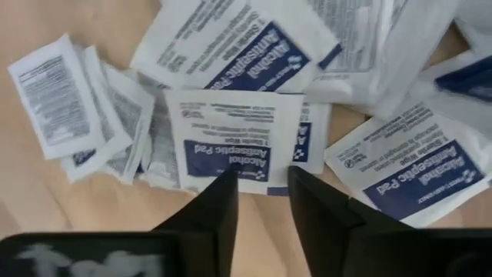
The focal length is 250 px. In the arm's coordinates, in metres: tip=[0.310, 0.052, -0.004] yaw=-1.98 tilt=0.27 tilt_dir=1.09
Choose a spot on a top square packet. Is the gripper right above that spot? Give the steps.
Top square packet: at (254, 181)
Spot straight below the gripper: (268, 179)
Offset right in the picture ≈ -0.006 m
Offset up in the picture ≈ -0.001 m
Picture right, in the arm's axes = (cos(yaw), sin(yaw)) = (cos(-1.98), sin(-1.98)) = (-0.398, -0.917)
Picture up, in the arm's axes = (-sin(yaw), cos(yaw)) = (0.917, -0.398)
Move = offset right × picture right + offset up × picture up = -0.006 × (-0.398, -0.917) + (-0.001) × (0.917, -0.398) = (0.001, 0.006) m
Target = tip + move = (0.310, 0.052) + (0.001, 0.006) = (0.311, 0.058) m
Length of the move = √(0.001² + 0.006²) = 0.006 m
Lined up (within 0.02 m)? 0.006 < 0.02, so yes
